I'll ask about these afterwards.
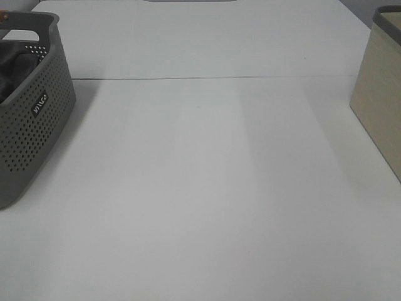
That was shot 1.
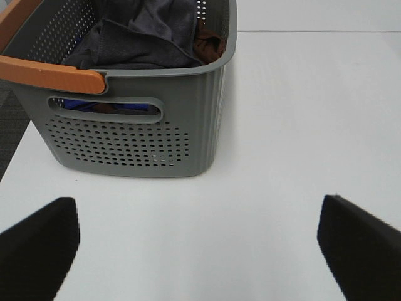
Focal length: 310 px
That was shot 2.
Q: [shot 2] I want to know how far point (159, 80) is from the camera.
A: about 29.0 cm
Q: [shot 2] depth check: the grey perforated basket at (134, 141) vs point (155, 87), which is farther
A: the grey perforated basket at (134, 141)
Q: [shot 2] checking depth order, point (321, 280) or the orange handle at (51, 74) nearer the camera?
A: the orange handle at (51, 74)
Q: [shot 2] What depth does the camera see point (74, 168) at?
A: about 43.6 cm
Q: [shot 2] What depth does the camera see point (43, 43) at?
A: about 42.4 cm
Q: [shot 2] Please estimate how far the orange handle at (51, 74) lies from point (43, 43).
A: about 17.4 cm
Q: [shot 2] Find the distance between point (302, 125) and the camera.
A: about 50.8 cm
